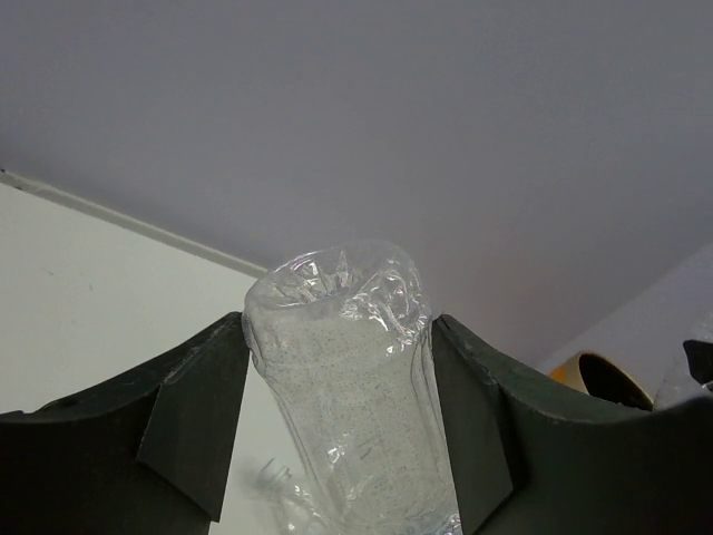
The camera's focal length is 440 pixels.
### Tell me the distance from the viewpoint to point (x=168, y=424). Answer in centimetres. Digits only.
8.5

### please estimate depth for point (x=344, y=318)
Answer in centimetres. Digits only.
15.4

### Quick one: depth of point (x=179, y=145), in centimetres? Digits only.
65.8

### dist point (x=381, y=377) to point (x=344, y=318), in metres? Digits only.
0.028

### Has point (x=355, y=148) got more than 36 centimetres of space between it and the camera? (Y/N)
Y

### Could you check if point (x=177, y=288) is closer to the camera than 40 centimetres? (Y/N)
N

